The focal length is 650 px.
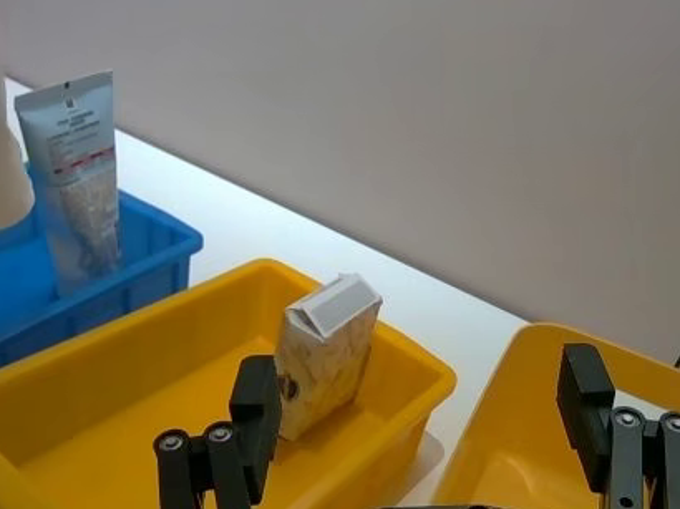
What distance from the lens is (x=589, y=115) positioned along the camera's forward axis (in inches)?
20.08

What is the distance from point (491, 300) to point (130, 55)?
1.597 feet

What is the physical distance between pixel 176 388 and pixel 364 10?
1.178 feet

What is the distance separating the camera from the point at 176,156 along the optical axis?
78.9 centimetres

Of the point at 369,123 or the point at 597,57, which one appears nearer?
the point at 597,57

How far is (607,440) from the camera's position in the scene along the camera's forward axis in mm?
145

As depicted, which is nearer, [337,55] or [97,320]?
[97,320]

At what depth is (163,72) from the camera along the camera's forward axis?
2.464ft

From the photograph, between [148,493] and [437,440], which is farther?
[437,440]

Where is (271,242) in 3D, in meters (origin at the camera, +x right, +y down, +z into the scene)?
(-0.067, -0.010, 0.657)

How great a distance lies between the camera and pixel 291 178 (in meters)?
0.711

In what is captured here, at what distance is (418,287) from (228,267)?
0.179 meters

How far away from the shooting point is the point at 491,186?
582mm

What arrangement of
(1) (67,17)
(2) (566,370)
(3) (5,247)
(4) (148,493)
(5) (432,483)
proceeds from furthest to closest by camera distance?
(1) (67,17) → (3) (5,247) → (5) (432,483) → (4) (148,493) → (2) (566,370)

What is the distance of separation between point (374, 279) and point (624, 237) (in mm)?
230

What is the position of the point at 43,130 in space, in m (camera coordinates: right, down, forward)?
(-0.170, -0.071, 0.396)

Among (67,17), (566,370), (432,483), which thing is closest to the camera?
(566,370)

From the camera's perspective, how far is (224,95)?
2.344 feet

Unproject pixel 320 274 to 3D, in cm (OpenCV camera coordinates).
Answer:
(-1.7, 2.0, 62.1)

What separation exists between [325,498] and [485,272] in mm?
343

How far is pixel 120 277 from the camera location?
45.1cm

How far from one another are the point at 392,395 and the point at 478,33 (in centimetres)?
30.1

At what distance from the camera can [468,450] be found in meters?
0.380
